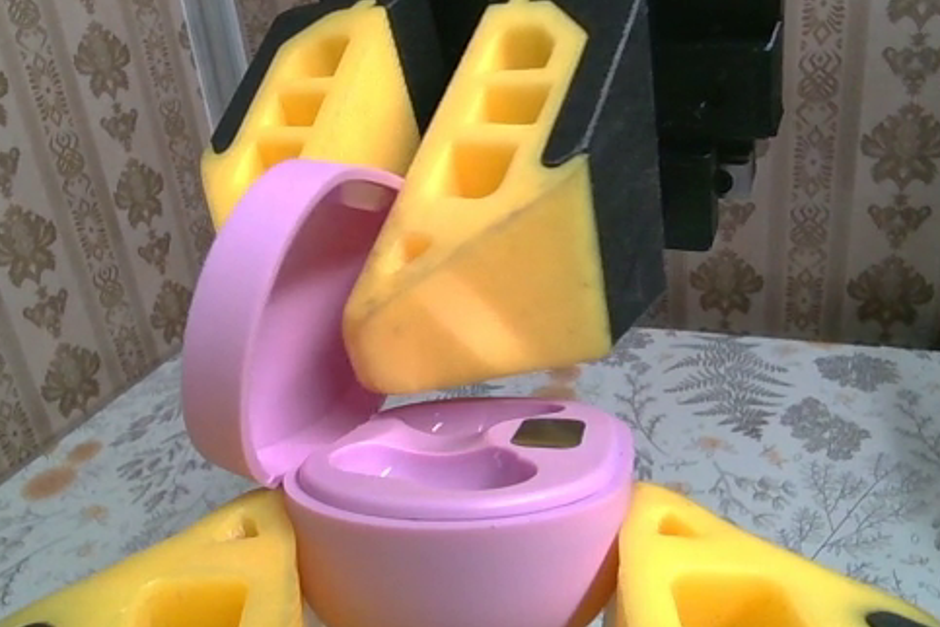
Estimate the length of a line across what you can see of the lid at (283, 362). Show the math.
True size ≈ 3.8 cm
Edge pixels: (274, 486), (300, 160)
Size in the image = sqrt((300 - 274)^2 + (486 - 160)^2) = 327 px
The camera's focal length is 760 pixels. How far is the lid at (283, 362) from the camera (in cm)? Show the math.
Depth = focal length * true size / size in the image = 760 * 3.8 / 327 = 8.8 cm
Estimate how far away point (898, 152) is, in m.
0.634
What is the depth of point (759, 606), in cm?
7.0
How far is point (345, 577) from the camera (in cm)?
7.5
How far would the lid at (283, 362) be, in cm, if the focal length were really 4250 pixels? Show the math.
Depth = focal length * true size / size in the image = 4250 * 3.8 / 327 = 49.4 cm
